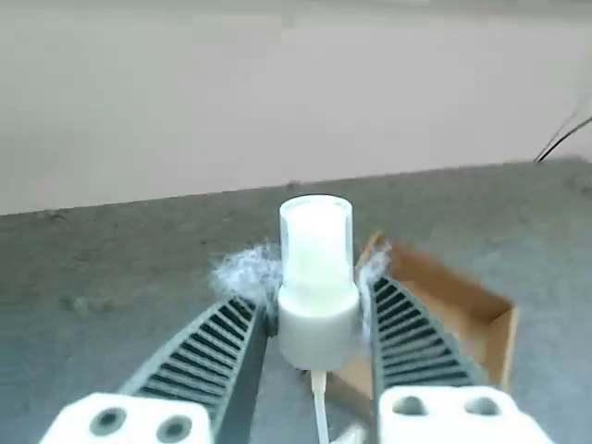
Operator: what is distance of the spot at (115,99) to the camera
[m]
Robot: approximately 0.371 m
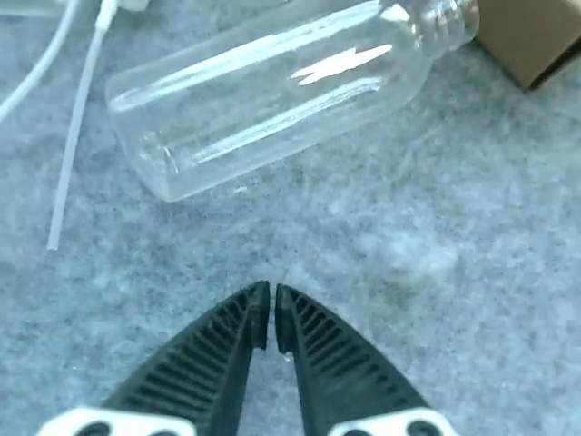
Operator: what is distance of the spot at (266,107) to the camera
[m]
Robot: approximately 0.146 m
